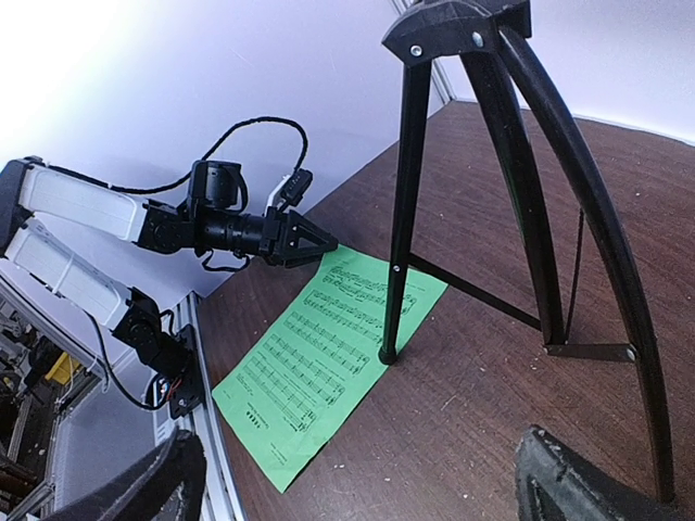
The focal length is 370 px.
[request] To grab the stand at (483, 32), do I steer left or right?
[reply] Right.
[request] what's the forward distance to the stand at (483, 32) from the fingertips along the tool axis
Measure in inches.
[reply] Around 2.7 inches.
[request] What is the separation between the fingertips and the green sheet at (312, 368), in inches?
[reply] Around 13.4 inches.
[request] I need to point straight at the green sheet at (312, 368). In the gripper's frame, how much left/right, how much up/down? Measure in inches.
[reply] 2.0 inches left, then 7.9 inches down.
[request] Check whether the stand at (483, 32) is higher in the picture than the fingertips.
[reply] Yes.
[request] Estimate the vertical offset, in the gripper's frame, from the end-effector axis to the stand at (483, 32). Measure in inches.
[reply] 4.6 inches up.
